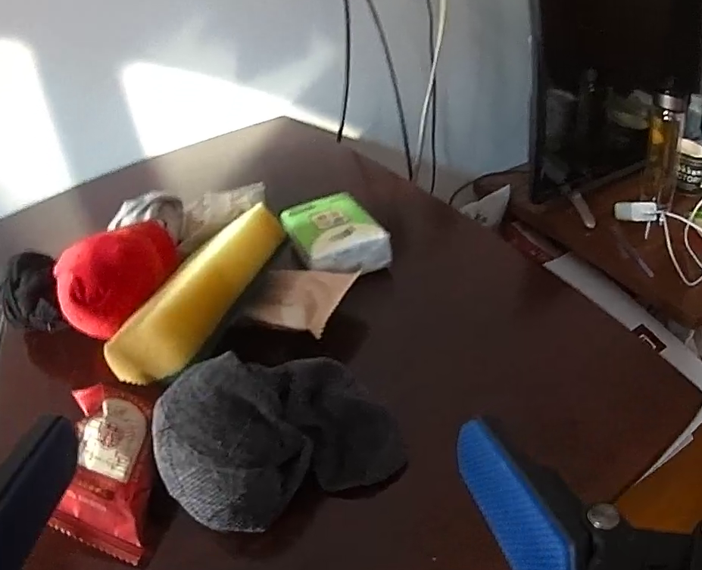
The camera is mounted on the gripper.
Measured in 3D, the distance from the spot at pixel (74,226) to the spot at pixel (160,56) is 251 millimetres.
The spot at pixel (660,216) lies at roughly 635 millimetres from the camera.
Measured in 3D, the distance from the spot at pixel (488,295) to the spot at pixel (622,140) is 795 millimetres.
